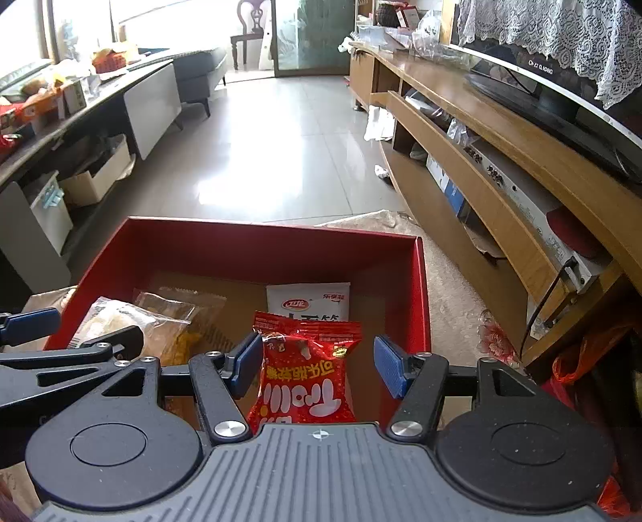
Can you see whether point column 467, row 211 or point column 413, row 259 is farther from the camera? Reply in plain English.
Point column 467, row 211 lies farther out.
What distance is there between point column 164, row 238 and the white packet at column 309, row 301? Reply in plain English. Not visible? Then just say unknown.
roughly 0.151 meters
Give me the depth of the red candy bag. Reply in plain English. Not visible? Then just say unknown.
The camera is 0.180 meters from the red candy bag.
